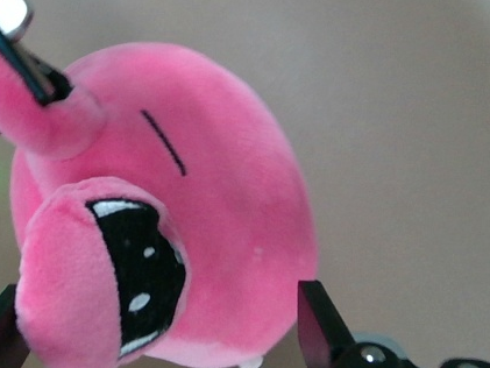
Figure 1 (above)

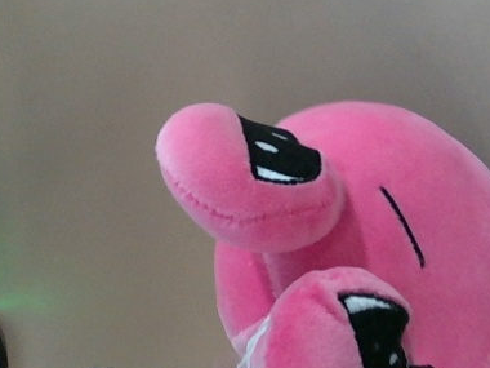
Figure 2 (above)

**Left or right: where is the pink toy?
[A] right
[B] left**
A

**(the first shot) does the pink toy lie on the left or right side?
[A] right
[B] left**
B

